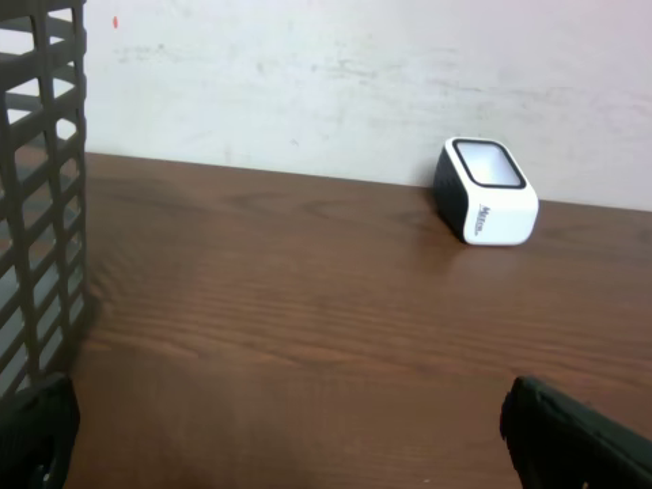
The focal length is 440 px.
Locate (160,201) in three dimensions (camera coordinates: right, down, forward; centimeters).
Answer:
(-19.3, -5.0, 50.0)

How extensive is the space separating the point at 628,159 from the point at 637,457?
710 mm

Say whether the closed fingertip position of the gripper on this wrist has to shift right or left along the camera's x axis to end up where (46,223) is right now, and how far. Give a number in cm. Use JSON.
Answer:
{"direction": "left", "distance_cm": 12.7}

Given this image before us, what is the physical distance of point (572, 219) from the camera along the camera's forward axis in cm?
63.0

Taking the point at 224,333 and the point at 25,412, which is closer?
the point at 25,412

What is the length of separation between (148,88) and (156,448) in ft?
1.49

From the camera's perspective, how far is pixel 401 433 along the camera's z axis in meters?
0.29

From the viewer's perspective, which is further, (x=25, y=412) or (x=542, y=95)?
(x=542, y=95)

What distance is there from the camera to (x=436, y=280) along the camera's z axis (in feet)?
1.48

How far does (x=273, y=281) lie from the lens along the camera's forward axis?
1.331 feet

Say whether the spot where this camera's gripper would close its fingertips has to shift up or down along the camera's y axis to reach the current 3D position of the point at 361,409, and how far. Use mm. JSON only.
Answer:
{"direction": "down", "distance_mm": 78}

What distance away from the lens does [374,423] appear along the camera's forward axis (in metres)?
0.29

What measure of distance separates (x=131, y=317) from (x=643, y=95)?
0.67m

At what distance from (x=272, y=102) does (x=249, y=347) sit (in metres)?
0.35

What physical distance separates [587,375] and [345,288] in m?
0.21

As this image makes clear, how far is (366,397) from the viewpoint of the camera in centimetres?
31.1

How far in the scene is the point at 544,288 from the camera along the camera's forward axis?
46.7 cm

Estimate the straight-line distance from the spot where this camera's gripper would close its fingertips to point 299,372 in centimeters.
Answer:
23.3

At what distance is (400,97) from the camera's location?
578mm

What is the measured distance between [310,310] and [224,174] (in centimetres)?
28.4

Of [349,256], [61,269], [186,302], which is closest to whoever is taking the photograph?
[61,269]

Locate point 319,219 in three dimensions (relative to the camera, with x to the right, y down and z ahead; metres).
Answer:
(-0.008, -0.029, 0.518)

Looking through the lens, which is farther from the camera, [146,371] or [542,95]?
[542,95]

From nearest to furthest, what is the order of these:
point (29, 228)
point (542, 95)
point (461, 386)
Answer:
1. point (29, 228)
2. point (461, 386)
3. point (542, 95)

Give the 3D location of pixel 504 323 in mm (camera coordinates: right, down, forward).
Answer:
(158, 71, 408)

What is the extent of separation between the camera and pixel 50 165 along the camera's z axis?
0.20 meters

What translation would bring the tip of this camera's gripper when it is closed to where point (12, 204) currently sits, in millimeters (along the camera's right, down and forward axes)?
(-118, -50, 74)
